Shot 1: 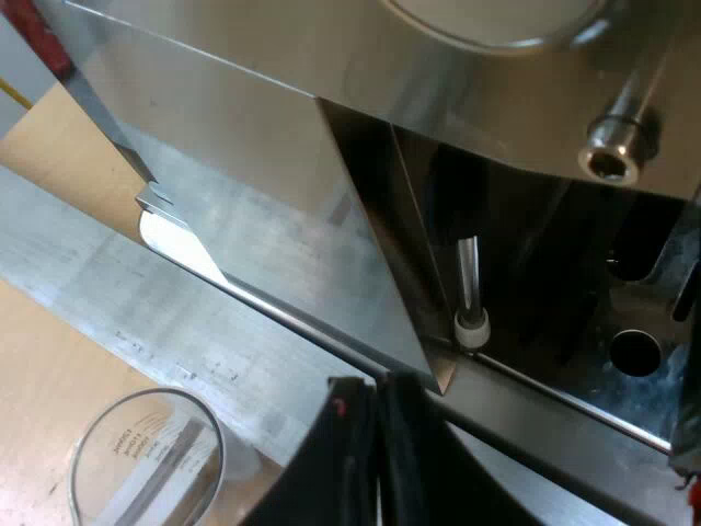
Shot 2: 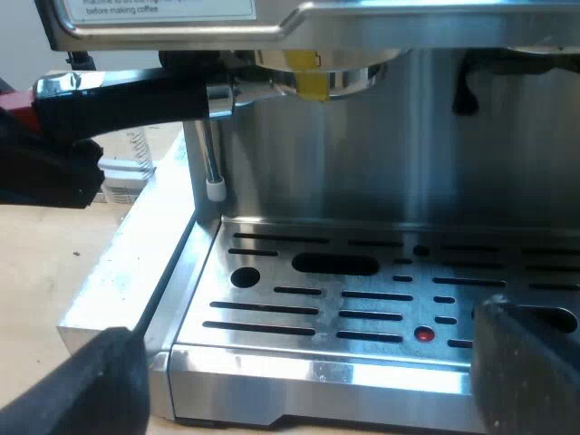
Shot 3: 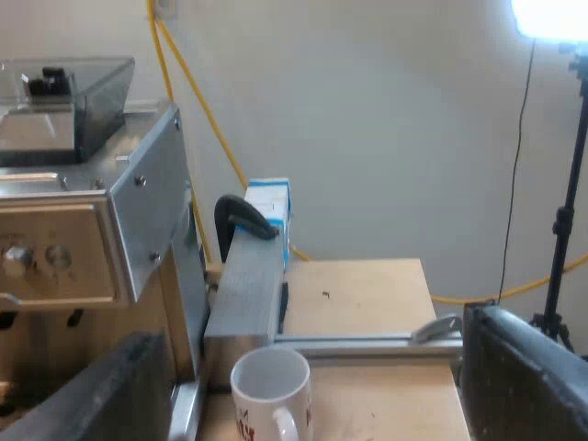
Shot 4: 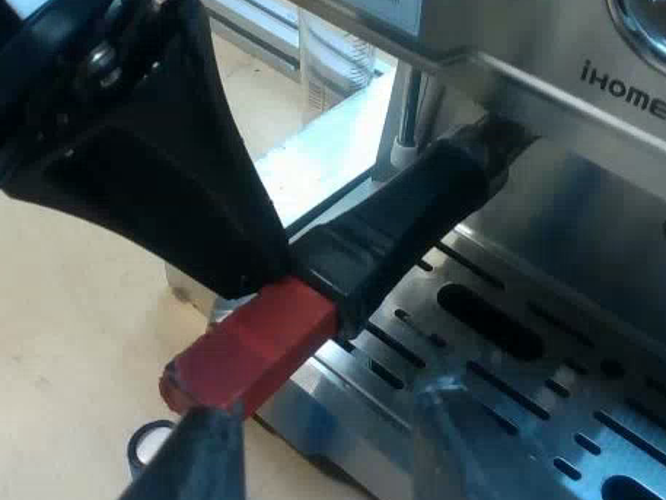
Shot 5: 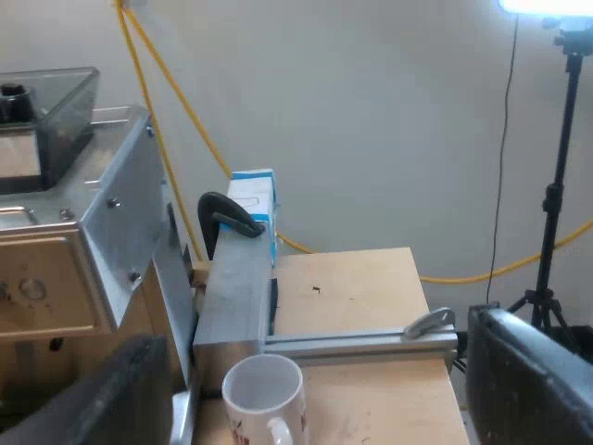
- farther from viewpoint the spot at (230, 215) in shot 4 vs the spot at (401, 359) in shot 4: The spot at (401, 359) in shot 4
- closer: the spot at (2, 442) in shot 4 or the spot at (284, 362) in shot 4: The spot at (284, 362) in shot 4
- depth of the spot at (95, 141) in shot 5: 528 millimeters
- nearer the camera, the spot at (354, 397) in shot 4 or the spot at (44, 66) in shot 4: The spot at (44, 66) in shot 4
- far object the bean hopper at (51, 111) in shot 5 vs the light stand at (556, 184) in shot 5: The light stand
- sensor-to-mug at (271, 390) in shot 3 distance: 613 millimeters
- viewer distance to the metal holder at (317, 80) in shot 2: 240 millimeters
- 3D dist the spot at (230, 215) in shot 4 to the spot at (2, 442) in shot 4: 258 millimeters
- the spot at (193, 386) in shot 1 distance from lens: 287 millimeters
